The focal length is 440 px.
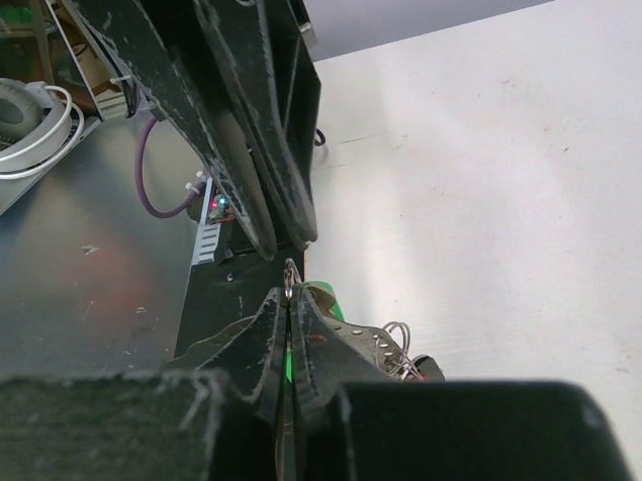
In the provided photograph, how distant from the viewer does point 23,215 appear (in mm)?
603

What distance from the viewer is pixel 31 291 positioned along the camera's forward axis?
19.83 inches

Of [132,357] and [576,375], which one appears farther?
[132,357]

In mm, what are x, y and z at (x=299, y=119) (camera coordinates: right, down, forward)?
(-8, -46, 165)

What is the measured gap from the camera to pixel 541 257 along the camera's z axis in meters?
0.38

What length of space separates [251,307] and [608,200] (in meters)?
0.34

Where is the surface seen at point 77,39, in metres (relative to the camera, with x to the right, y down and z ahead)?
(-0.381, -0.314, 0.656)

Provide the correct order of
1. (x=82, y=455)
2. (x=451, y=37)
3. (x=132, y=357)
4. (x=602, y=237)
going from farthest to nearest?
(x=451, y=37) > (x=132, y=357) > (x=602, y=237) > (x=82, y=455)

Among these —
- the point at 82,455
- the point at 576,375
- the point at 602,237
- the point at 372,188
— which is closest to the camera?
the point at 82,455

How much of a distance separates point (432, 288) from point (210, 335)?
206mm

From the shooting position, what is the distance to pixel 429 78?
57.7 cm

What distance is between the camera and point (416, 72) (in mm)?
590

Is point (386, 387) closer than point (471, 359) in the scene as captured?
Yes

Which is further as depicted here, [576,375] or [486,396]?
[576,375]

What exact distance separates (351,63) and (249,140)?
1.821 feet

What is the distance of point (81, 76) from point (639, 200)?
2.450 feet

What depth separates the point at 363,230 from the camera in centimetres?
44.2

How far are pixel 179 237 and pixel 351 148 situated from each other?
9.03 inches

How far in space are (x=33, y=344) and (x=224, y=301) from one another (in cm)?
22.4

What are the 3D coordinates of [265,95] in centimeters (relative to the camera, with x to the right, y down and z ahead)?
(-1.7, -4.4, 13.2)

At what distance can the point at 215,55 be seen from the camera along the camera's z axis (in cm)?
12.8

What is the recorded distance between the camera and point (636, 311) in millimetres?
334

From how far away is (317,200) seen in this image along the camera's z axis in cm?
48.4
